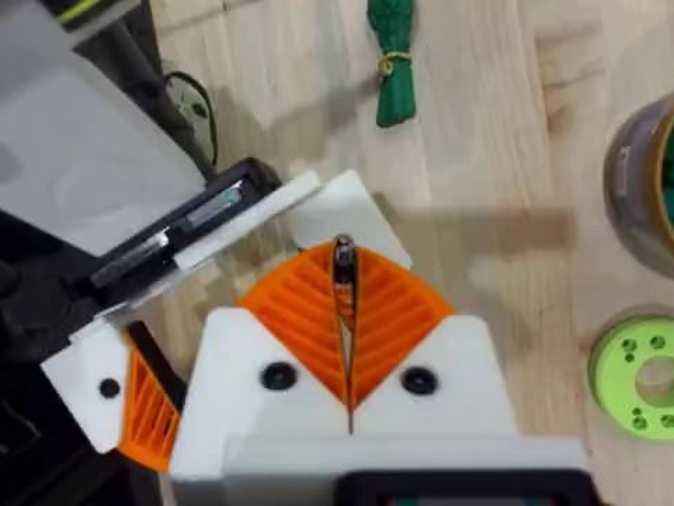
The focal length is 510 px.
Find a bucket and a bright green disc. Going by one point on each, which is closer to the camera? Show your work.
Bucket: pixel (632, 182), depth ~ 31.5 cm
Bright green disc: pixel (666, 416), depth ~ 37.1 cm
Compare the depths: 31.5 < 37.1
Closer: bucket
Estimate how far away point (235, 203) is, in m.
0.216
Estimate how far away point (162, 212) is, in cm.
21.3
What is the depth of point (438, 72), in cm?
38.6
